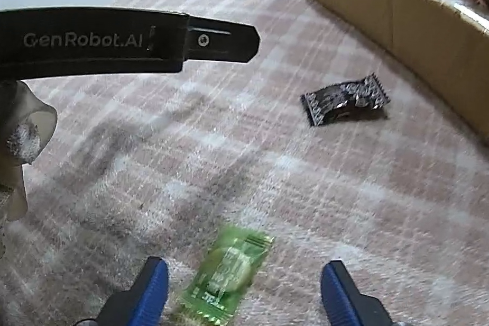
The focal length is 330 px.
(1) the green candy packet at (x=222, y=281) broader than 1cm
True or false?
Solution: true
(2) How far does the cardboard box at (x=487, y=83) lie from the point of view of this shot? [cm] No need to be exact. Number only.
Solution: 13
(3) Based on this photo, what's the distance between the green candy packet at (x=222, y=281) and the cardboard box at (x=487, y=83)? [cm] No need to be exact. Number only.
Solution: 17
(4) Range to the plaid cloth at (x=454, y=264)? [cm] No need to be exact. Number only.
Solution: 12
